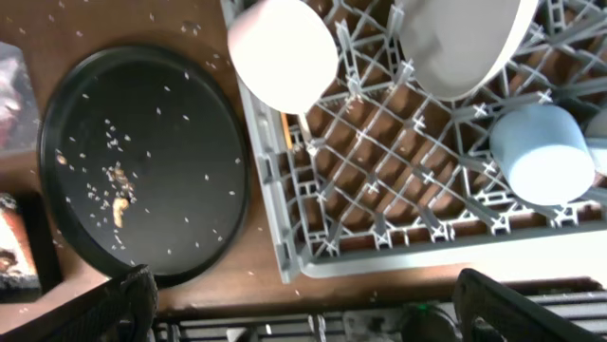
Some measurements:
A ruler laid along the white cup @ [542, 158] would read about 0.102 m.
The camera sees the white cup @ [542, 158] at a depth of 0.258 m.
